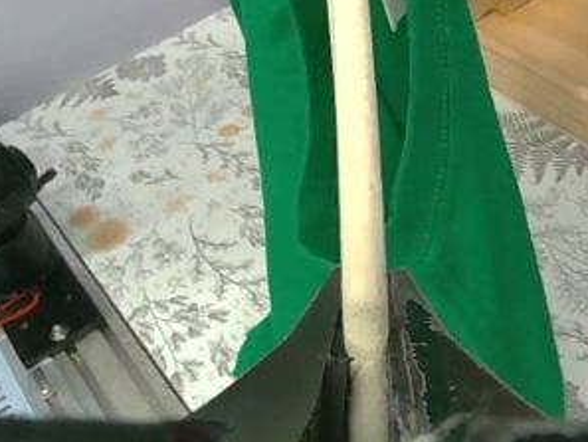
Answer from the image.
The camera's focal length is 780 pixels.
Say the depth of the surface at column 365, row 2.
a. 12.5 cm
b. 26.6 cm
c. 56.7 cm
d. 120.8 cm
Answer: a
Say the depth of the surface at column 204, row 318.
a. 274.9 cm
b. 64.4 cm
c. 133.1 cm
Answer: b
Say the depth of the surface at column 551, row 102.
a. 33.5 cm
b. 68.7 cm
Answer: b
